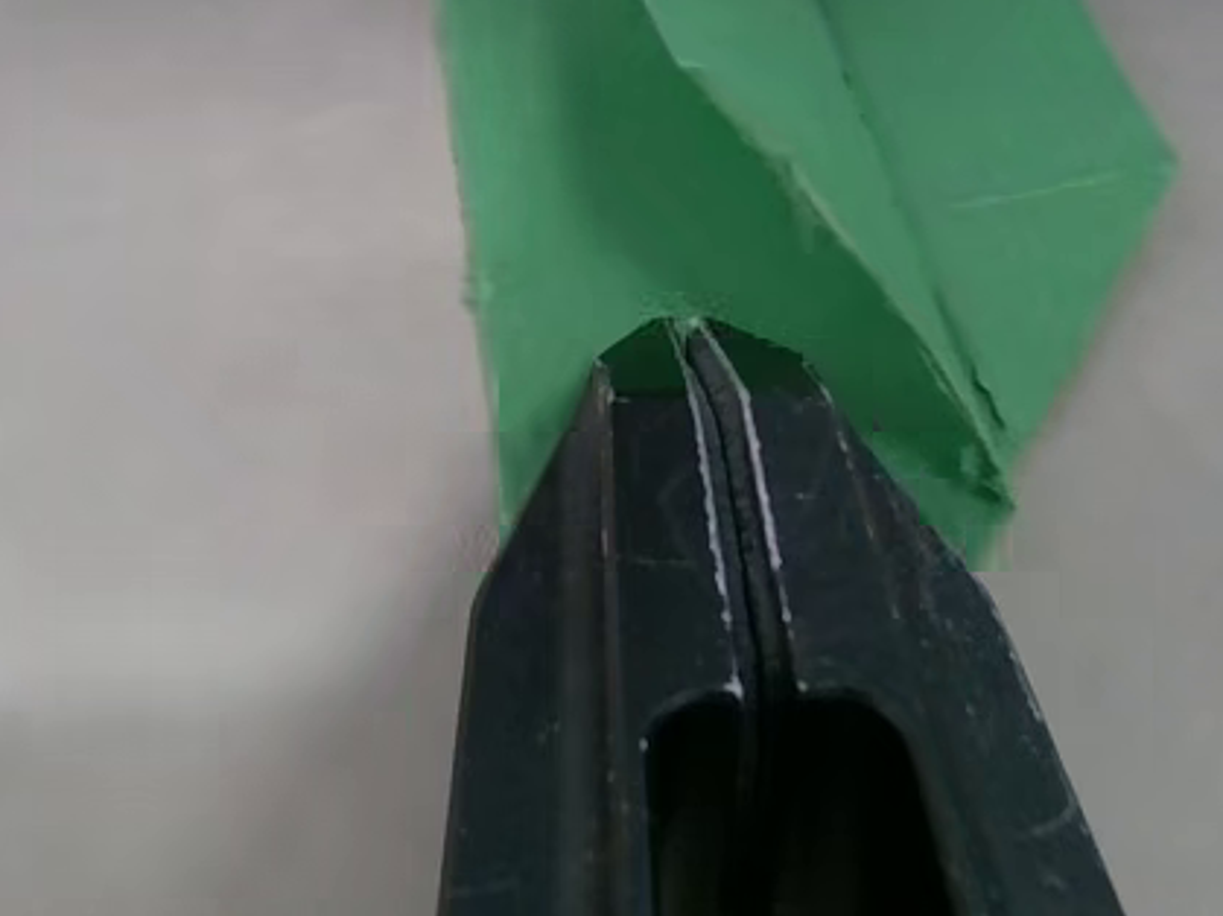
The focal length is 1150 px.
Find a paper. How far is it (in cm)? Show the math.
Location: (842, 123)
Edges: (461, 190), (1145, 114)
Apparent span = sqrt((1145 - 461)^2 + (190 - 114)^2) = 688 px
Physical span ≈ 7.3 cm
Depth = focal length * physical span / apparent span = 1150 * 7.3 / 688 = 12.2 cm
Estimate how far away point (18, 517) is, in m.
0.091
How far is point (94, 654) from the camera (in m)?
0.086
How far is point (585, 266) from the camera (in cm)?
10.9
